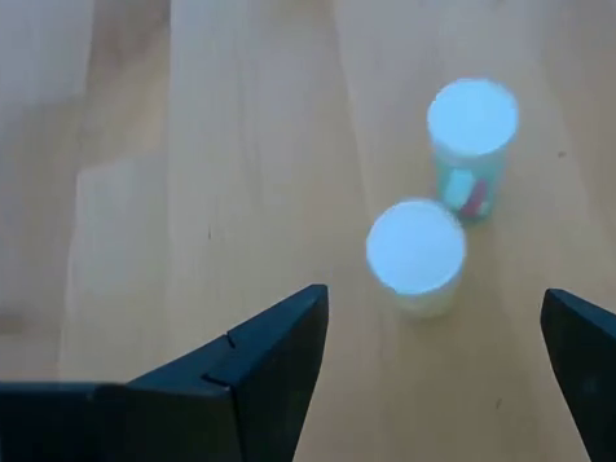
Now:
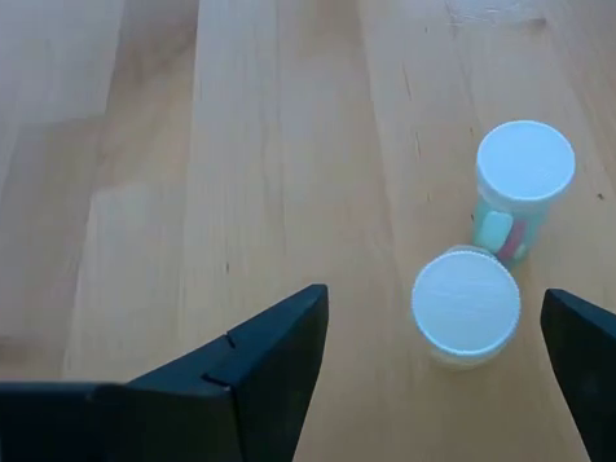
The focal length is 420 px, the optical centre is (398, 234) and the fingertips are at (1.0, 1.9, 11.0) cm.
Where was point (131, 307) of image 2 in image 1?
[121, 279]
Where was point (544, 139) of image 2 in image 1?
[489, 95]
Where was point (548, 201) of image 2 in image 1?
[495, 153]
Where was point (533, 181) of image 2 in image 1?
[481, 136]
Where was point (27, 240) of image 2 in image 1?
[19, 218]
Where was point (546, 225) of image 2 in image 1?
[504, 182]
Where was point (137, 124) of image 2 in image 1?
[118, 103]
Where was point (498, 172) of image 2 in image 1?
[448, 129]
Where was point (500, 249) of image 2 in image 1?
[462, 206]
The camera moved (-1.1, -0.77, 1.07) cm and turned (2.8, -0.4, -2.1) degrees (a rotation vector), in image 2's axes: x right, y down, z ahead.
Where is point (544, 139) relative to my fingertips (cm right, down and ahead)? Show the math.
Same point in image 1: (489, 95)
Lens distortion: small
Corrected for the turn = (489, 95) rotated by (-2.8, 0.4, 2.1) degrees = (495, 121)
Parallax in x = 495 − 544 = -49 px
Pixels from centre = 495 − 398 = 97 px
Depth = (focal length × move right − pixels from centre × move ahead) / parallax = (420 × (-1.1) − 97 × 1.07) / (-49) = (-462 − 103.79) / (-49) = -565.79 / (-49) = 11.5 cm
Right of the camera = (x − centre x) × depth / focal length = (544 − 398) × 11.5 / 420 = 4.0 cm
Down from the camera = (y − centre y) × depth / focal length = (139 − 234) × 11.5 / 420 = -2.6 cm
From the fingertips = (right, down, depth) − fingertips = (4.0, -2.6, 11.5) − (1.0, 1.9, 11.0) = (3.0, -4.5, 0.5) cm
Between the fingers? no
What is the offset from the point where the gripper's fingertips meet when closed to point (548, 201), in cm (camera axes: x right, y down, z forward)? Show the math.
Same point in image 1: (495, 153)
Lens distortion: small
Corrected for the turn = (495, 153) rotated by (-2.8, 0.4, 2.1) degrees = (500, 178)
Parallax in x = 500 − 548 = -48 px
Pixels from centre = 500 − 398 = 102 px
Depth = (focal length × move right − pixels from centre × move ahead) / parallax = (420 × (-1.1) − 102 × 1.07) / (-48) = (-462 − 109.14) / (-48) = -571.14 / (-48) = 11.9 cm
Right of the camera = (x − centre x) × depth / focal length = (548 − 398) × 11.9 / 420 = 4.2 cm
Down from the camera = (y − centre y) × depth / focal length = (201 − 234) × 11.9 / 420 = -0.9 cm
From the fingertips = (right, down, depth) − fingertips = (4.2, -0.9, 11.9) − (1.0, 1.9, 11.0) = (3.2, -2.8, 0.9) cm
Between the fingers? no
